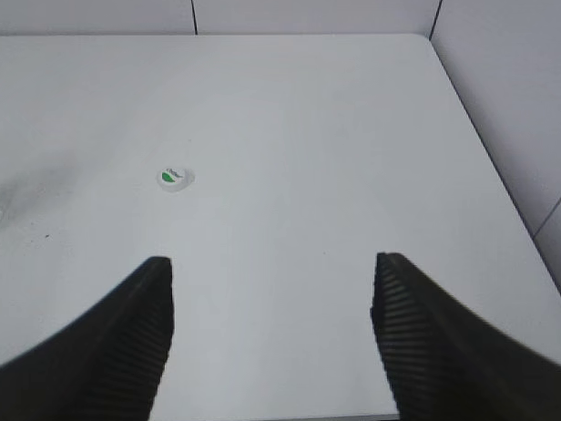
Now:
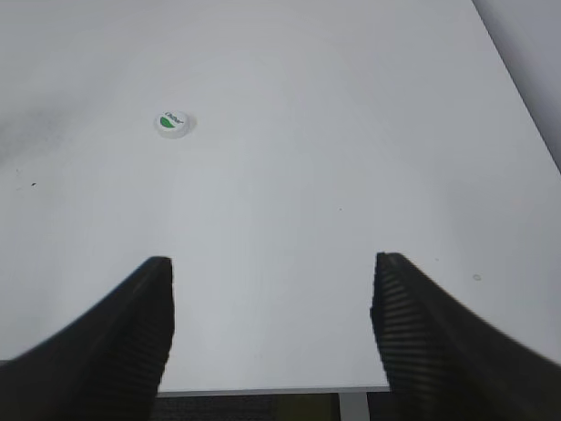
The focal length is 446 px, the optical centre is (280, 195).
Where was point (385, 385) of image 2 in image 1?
[372, 413]
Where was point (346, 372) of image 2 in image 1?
[336, 402]
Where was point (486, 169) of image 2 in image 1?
[457, 212]
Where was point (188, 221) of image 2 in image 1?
[188, 267]
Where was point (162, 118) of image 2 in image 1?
[164, 174]
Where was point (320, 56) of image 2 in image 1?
[305, 113]
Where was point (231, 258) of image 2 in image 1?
[229, 300]
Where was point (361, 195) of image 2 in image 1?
[345, 238]
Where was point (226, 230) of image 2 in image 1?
[223, 274]
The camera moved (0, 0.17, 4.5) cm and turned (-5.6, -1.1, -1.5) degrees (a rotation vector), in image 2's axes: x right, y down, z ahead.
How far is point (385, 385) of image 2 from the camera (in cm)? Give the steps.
Match in image 1: (372, 413)
Lens distortion: small
Corrected for the turn = (372, 413) rotated by (5.6, 1.1, 1.5) degrees = (372, 364)
Parallax in y = 364 - 385 = -21 px
Pixels from centre = 364 - 195 = 169 px
Depth = (focal length * move down - pixels from centre * move ahead) / parallax = (446 * 0.17 - 169 * 4.5) / (-21) = (75.82 - 760.5) / (-21) = -684.68 / (-21) = 32.6 cm
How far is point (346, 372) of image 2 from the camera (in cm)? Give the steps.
Match in image 1: (336, 402)
Lens distortion: small
Corrected for the turn = (336, 402) rotated by (5.6, 1.1, 1.5) degrees = (338, 353)
Parallax in y = 353 - 372 = -19 px
Pixels from centre = 353 - 195 = 158 px
Depth = (focal length * move down - pixels from centre * move ahead) / parallax = (446 * 0.17 - 158 * 4.5) / (-19) = (75.82 - 711) / (-19) = -635.18 / (-19) = 33.4 cm
